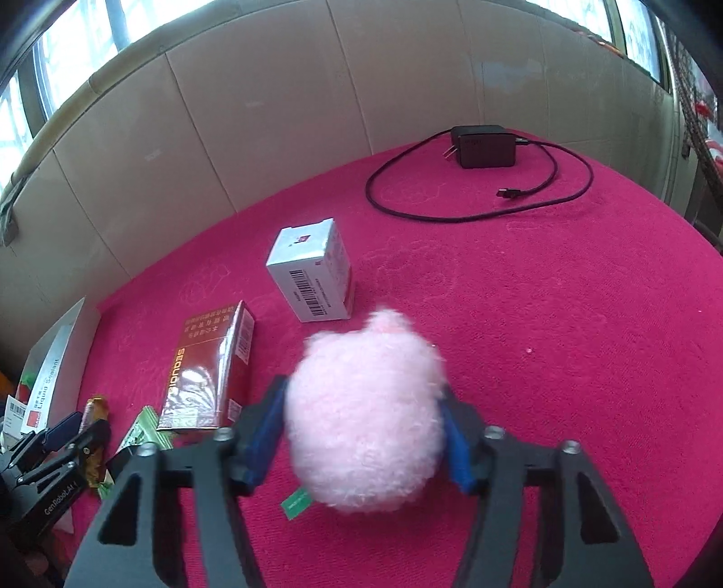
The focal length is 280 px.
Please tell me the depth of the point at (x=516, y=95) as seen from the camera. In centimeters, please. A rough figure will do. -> 32 cm
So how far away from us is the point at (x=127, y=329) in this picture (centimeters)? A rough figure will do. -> 23 cm
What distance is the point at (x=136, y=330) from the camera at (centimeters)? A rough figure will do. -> 22 cm
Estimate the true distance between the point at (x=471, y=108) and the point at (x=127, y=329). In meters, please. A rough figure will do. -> 0.56 m
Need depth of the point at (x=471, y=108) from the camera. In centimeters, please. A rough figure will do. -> 33 cm
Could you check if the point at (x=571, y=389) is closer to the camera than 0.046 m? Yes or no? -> no
